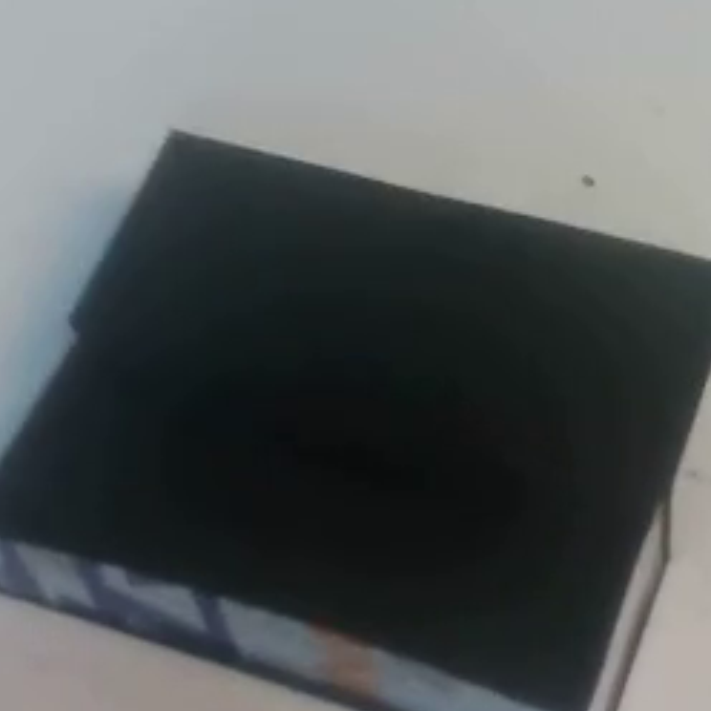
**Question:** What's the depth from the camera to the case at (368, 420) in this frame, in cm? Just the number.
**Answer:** 42.9

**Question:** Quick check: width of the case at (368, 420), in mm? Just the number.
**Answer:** 166

